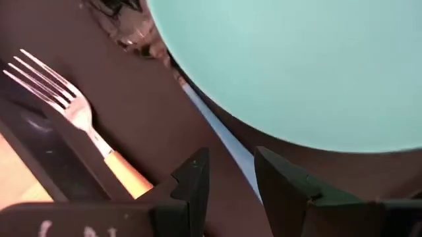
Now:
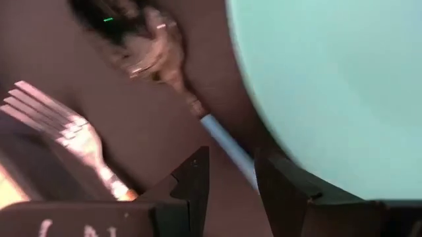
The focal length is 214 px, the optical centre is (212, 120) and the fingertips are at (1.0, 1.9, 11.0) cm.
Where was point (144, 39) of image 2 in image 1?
[137, 13]
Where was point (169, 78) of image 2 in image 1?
[158, 54]
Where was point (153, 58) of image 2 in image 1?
[145, 32]
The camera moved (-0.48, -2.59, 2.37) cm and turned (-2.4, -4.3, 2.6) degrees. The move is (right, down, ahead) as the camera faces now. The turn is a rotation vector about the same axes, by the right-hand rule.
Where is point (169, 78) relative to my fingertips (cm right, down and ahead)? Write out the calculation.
In image 1: (158, 54)
Lens distortion: small
Corrected for the turn = (158, 54) rotated by (2.4, 4.3, -2.6) degrees = (171, 47)
Shift in y = 47 - 78 = -31 px
Pixels from centre = 47 - 120 = -73 px
Depth = (focal length * move down - pixels from centre * move ahead) / shift = (214 * (-2.59) - (-73) * 2.37) / (-31) = (-554.26 - (-173.01)) / (-31) = -381.25 / (-31) = 12.3 cm
Right of the camera = (x - centre x) * depth / focal length = (169 - 212) * 12.3 / 214 = -2.5 cm
Down from the camera = (y - centre y) * depth / focal length = (78 - 120) * 12.3 / 214 = -2.4 cm
Offset = (right, down, depth) - fingertips = (-2.5, -2.4, 12.3) - (1.0, 1.9, 11.0) = (-3.5, -4.3, 1.3) cm
Would the fingertips close on that exact spot? no
